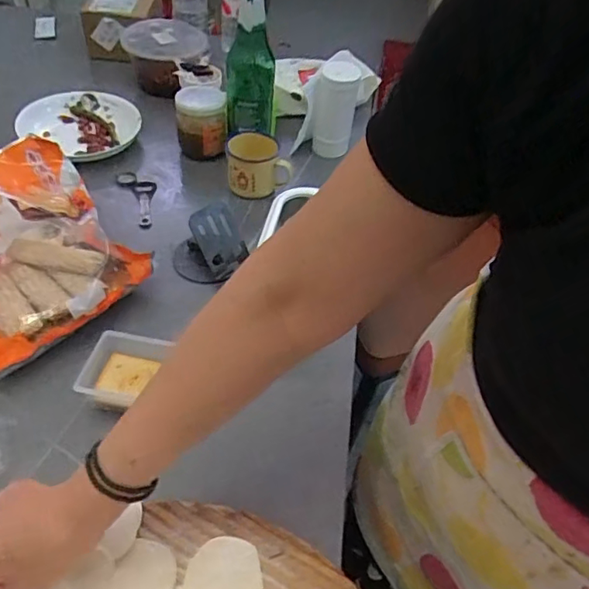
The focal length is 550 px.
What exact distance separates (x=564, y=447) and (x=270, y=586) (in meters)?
0.249

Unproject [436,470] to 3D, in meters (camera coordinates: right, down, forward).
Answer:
(0.114, 0.141, 0.440)

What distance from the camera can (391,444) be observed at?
1.805 feet

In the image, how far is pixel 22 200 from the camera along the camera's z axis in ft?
2.080

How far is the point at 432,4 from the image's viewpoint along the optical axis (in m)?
1.941

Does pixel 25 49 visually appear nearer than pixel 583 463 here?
No

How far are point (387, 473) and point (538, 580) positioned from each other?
20.7cm

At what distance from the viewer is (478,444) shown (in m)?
0.392

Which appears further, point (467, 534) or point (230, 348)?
point (467, 534)

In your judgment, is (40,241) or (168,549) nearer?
(168,549)

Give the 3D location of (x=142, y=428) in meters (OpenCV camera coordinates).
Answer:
(-0.098, 0.086, 0.356)

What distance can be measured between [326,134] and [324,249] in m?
0.554

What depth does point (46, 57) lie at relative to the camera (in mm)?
1035

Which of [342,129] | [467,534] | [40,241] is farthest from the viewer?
[342,129]

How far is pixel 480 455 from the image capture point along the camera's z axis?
1.284ft

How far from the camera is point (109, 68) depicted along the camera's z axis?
1.047 meters

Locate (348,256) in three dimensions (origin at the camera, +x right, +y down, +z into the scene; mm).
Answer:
(33, -24, 340)

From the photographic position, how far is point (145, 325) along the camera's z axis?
61.6 cm

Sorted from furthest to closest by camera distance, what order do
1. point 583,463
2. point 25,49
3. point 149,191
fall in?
1. point 25,49
2. point 149,191
3. point 583,463

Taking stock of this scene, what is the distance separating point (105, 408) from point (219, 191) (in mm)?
385

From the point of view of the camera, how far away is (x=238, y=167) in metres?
0.763

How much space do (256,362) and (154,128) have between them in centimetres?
62.1

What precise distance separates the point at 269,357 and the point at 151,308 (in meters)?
0.314
